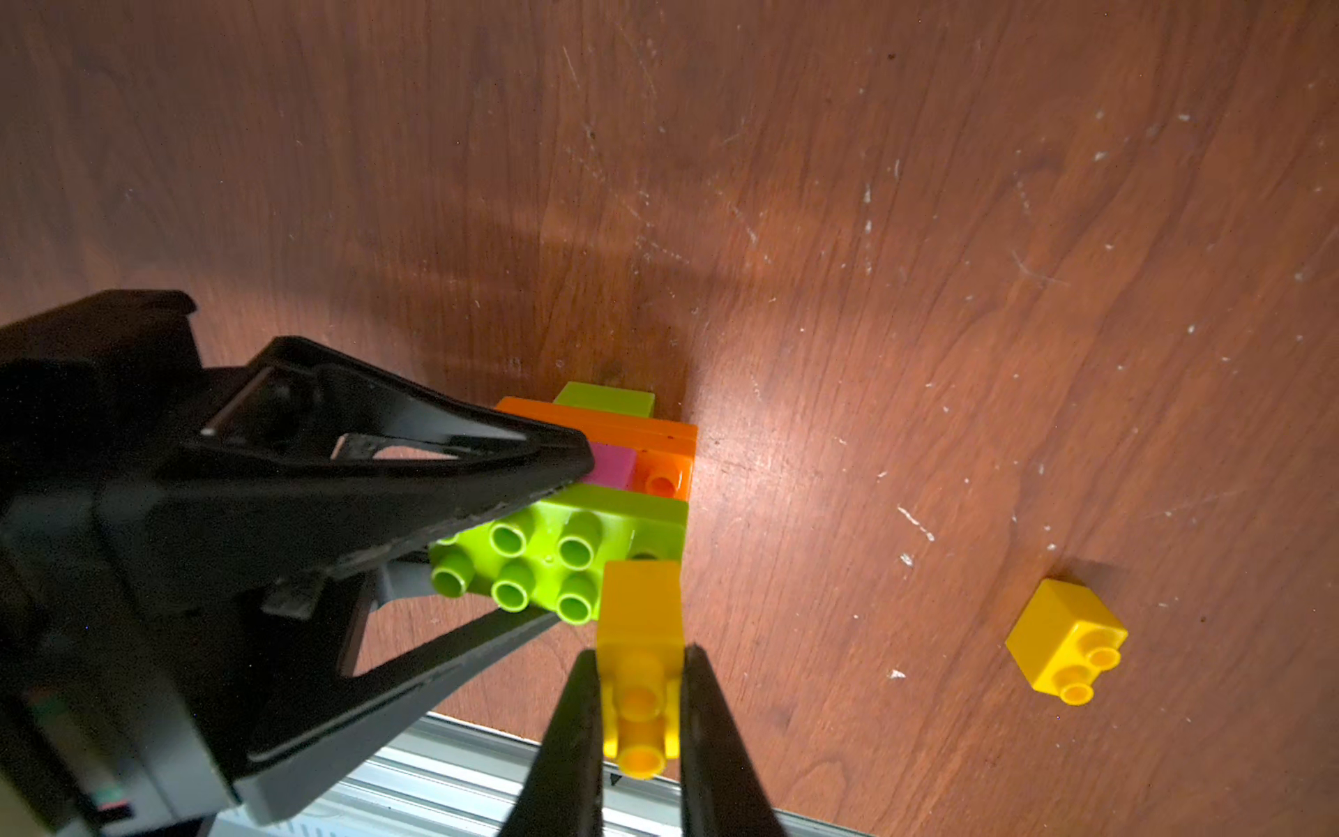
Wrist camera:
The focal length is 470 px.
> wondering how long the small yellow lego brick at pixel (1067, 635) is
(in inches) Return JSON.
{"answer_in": 1.4}
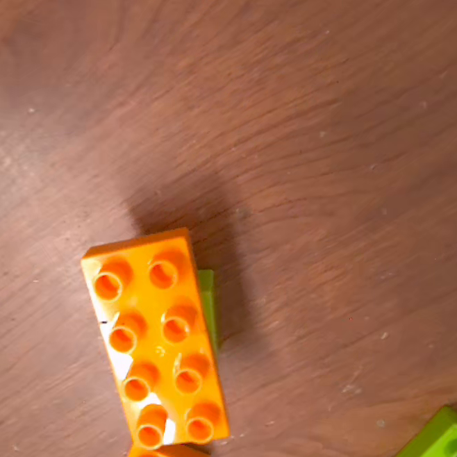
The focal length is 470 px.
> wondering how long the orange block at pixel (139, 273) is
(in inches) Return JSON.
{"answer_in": 2.4}
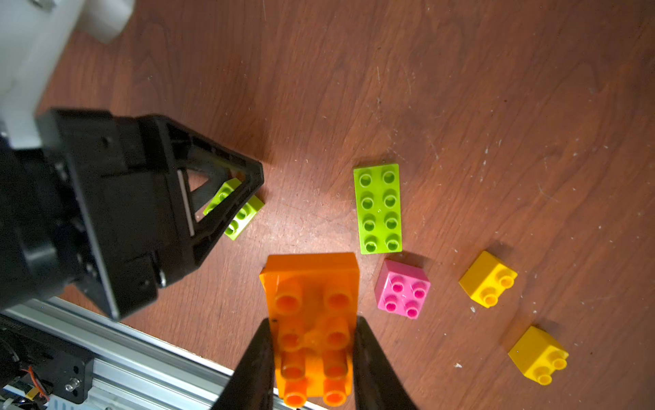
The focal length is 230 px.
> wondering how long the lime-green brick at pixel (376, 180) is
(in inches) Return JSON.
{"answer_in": 2.4}
